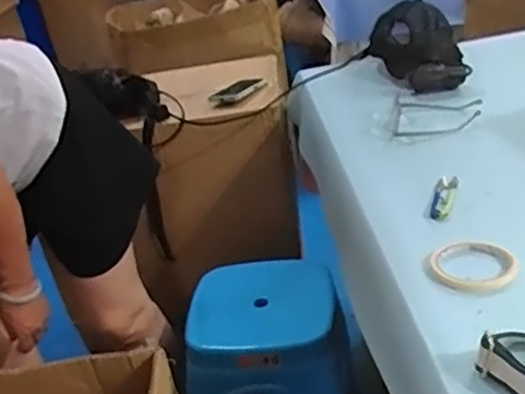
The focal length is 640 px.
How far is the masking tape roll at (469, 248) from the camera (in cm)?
72.5
